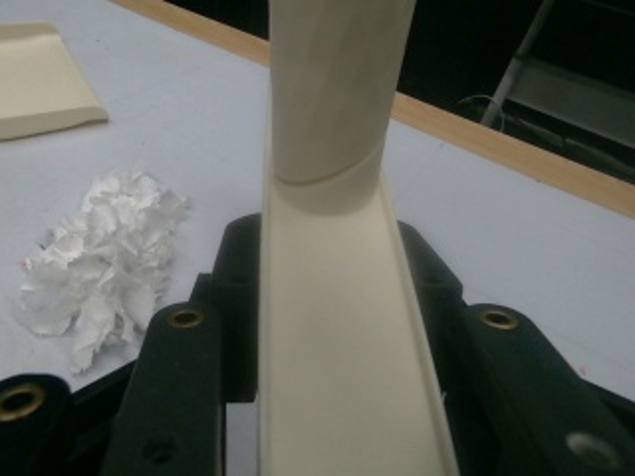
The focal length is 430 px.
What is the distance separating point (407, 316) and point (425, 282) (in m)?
0.011

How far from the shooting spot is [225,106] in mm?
371

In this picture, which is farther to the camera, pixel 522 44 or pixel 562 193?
pixel 522 44

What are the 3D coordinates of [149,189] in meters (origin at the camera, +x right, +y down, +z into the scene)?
(-0.109, -0.032, 0.273)

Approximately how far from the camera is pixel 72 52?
39.7cm

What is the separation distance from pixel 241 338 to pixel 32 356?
0.164 meters

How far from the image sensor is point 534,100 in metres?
1.516

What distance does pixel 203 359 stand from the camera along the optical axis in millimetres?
61

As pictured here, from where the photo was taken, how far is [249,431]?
0.181 m

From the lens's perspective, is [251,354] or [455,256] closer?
[251,354]

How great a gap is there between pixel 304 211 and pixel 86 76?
36.9 cm

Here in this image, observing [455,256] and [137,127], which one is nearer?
[455,256]

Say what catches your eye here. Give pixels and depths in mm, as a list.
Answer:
- brush (338, 328): 76 mm
- dustpan (10, 84): 340 mm

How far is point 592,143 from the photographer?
1559 millimetres

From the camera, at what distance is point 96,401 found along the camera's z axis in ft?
0.209

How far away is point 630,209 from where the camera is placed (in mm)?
386

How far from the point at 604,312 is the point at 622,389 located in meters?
0.052

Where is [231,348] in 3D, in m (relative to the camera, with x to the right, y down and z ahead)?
(-0.016, 0.020, 0.077)
